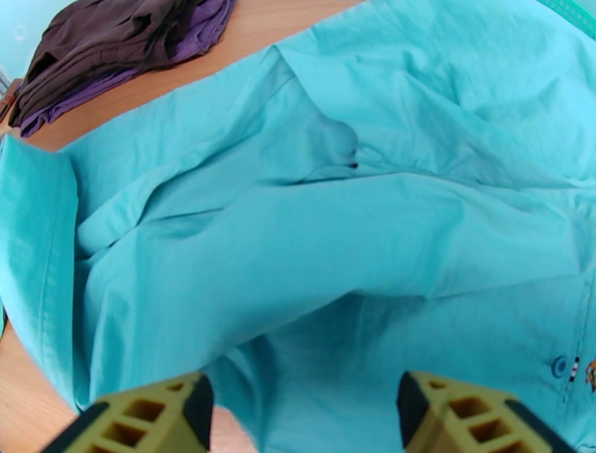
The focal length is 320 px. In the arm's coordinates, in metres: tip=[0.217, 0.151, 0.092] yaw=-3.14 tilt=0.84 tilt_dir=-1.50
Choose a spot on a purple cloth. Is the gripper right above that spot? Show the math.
Purple cloth: pixel (211, 15)
Where the gripper would land: (321, 371)
Gap right in the picture: about -0.110 m
Gap up in the picture: about 0.338 m
Picture right, in the arm's axes = (cos(yaw), sin(yaw)) = (cos(-3.14), sin(-3.14)) = (-1.000, -0.002)
Picture up, in the arm's axes = (-sin(yaw), cos(yaw)) = (0.002, -1.000)
Move = gap right * picture right + gap up * picture up = -0.110 * (-1.000, -0.002) + 0.338 * (0.002, -1.000) = (0.111, -0.338) m
New position = tip + move = (0.217, 0.151) + (0.111, -0.338) = (0.328, -0.187) m
Length of the move = sqrt(0.111^2 + (-0.338)^2) = 0.356 m
Lined up (within 0.02 m)? 0.356 >= 0.02, so no
